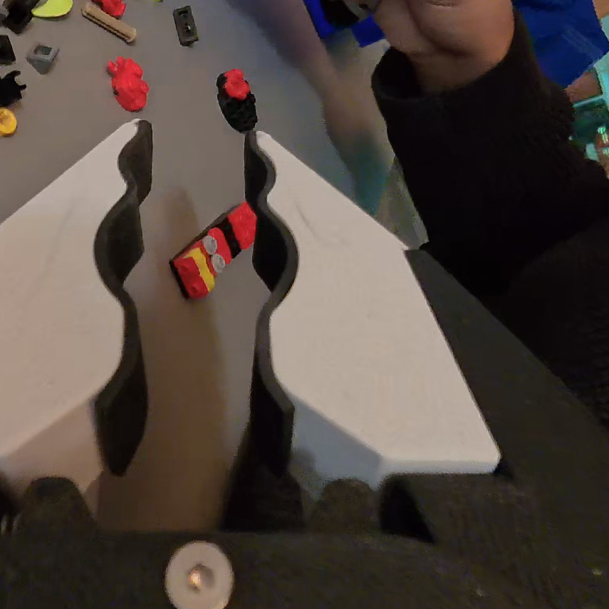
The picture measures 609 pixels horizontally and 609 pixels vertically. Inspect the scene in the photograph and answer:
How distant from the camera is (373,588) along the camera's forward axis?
0.188 feet

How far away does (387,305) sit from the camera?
0.290 feet

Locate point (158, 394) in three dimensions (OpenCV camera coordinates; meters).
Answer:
(-0.050, 0.028, 0.193)

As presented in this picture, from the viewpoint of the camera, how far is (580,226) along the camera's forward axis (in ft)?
1.158

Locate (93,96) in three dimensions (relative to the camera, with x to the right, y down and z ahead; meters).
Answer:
(-0.073, -0.072, 0.180)

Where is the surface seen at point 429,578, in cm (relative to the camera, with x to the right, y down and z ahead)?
(1.0, 2.3, 5.9)

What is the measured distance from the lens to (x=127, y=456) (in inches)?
3.15

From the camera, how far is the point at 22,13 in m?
0.150

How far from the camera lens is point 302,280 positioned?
90mm

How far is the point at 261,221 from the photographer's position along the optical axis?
105 mm

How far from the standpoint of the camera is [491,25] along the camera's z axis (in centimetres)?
27.2

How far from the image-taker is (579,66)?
2.449 meters
